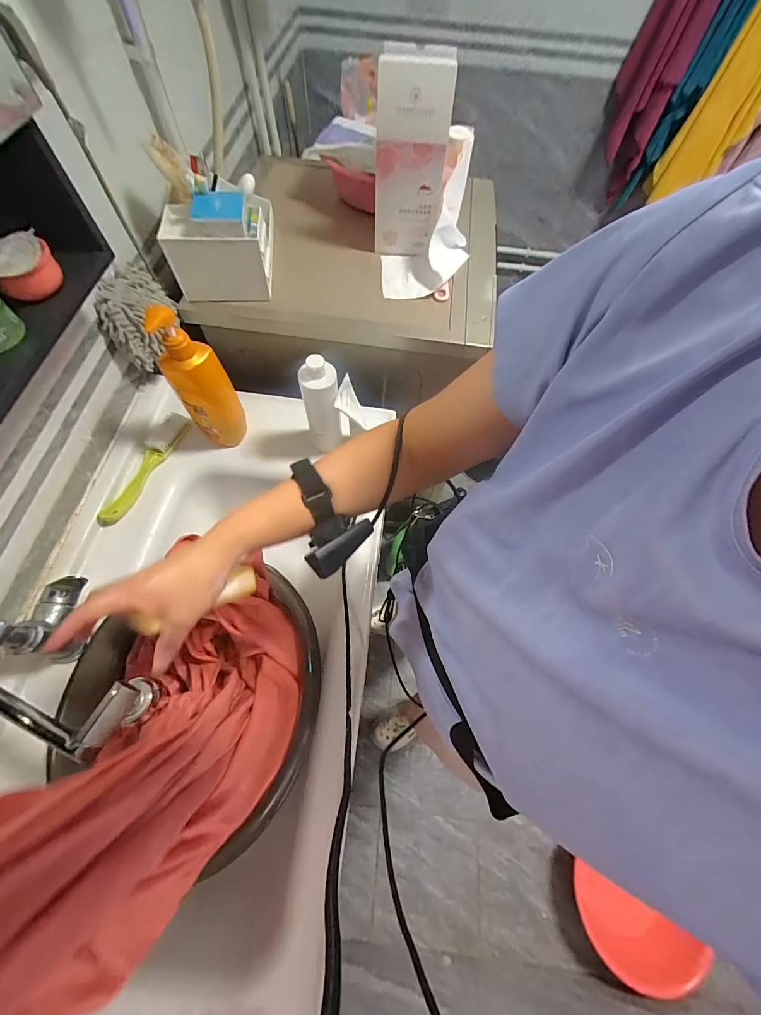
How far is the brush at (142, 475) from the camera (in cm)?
65.7
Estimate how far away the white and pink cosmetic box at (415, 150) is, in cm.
64.4
